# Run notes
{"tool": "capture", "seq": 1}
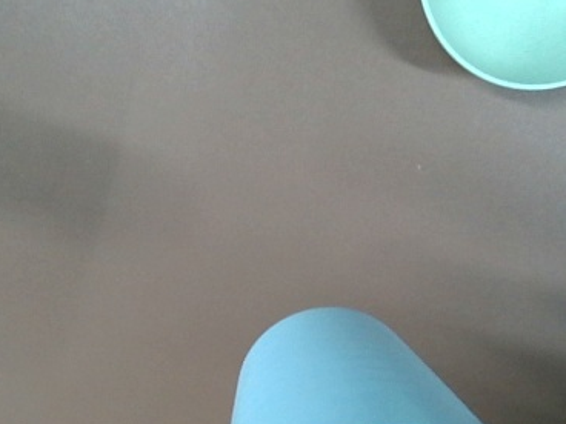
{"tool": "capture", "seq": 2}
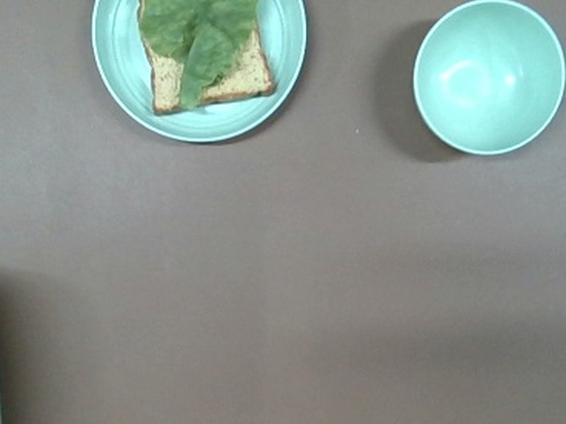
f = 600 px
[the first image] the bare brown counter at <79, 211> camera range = 426 mm
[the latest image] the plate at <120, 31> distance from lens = 575 mm
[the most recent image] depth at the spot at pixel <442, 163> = 602 mm
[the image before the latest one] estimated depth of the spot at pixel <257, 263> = 429 mm
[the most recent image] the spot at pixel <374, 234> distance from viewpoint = 601 mm
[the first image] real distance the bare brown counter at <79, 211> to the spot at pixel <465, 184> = 270 mm
